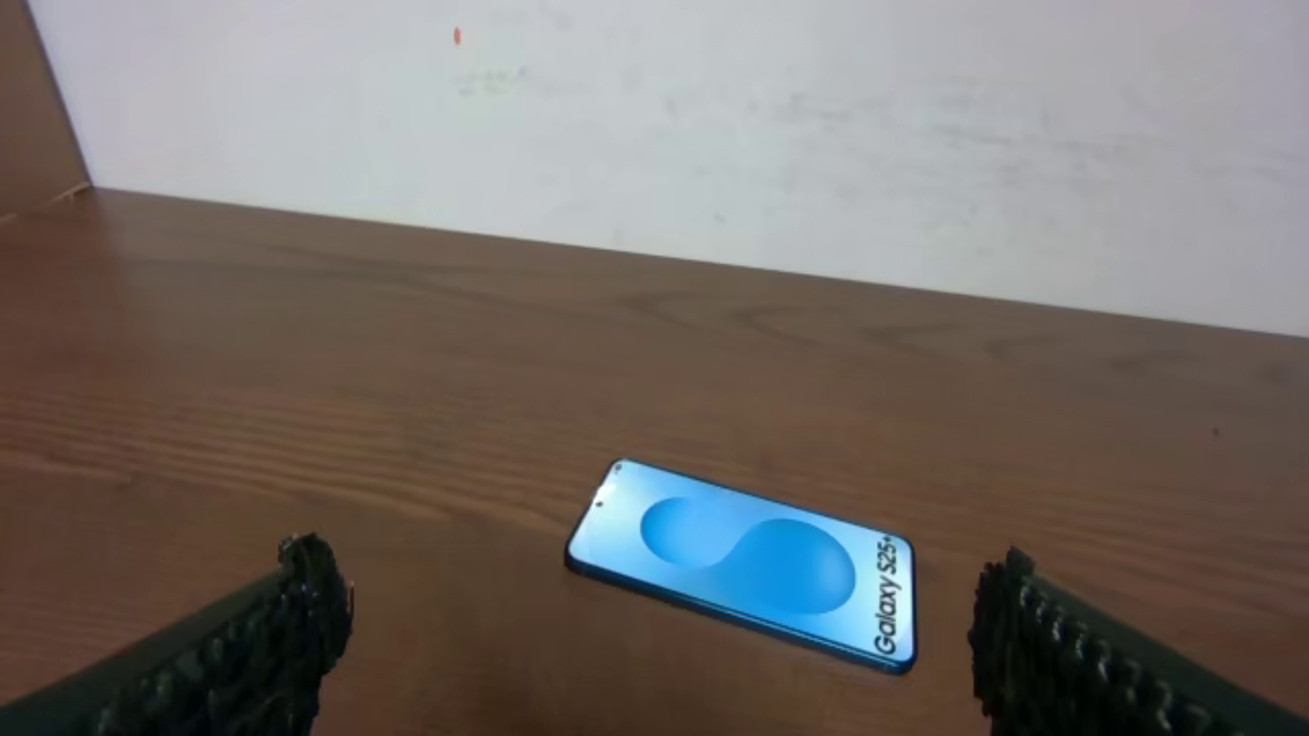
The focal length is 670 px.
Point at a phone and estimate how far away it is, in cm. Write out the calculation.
Location: (780, 569)
Opposite edges: (587, 507), (913, 610)
Size in the image = sqrt((913 - 587)^2 + (610 - 507)^2) = 342 px
True size: about 15.7 cm
Depth = focal length * true size / size in the image = 670 * 15.7 / 342 = 30.8 cm
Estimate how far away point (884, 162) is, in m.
0.56
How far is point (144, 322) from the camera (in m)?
0.44
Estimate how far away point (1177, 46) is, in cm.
50.7
